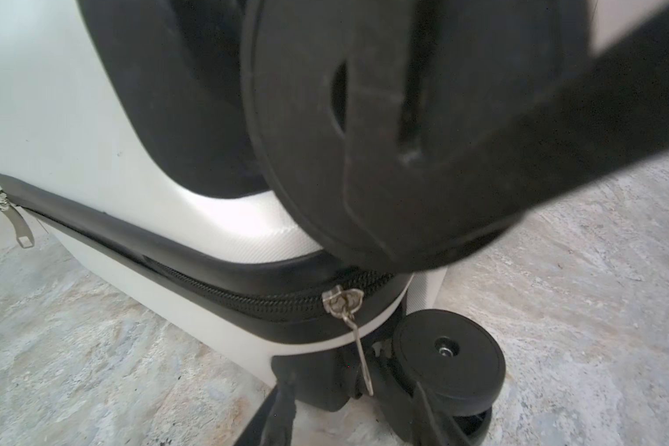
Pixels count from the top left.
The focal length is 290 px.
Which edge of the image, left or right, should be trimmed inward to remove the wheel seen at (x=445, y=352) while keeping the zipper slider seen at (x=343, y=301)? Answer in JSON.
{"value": "right"}
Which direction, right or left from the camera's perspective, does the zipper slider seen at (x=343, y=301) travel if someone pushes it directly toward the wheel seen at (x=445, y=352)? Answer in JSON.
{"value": "right"}
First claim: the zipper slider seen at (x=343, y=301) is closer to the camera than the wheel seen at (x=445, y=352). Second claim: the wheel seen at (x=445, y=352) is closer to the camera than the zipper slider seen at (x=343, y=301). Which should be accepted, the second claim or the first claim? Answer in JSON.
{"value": "the first claim"}
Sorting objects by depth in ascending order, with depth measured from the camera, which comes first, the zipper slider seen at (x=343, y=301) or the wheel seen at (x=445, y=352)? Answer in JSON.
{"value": "the zipper slider"}
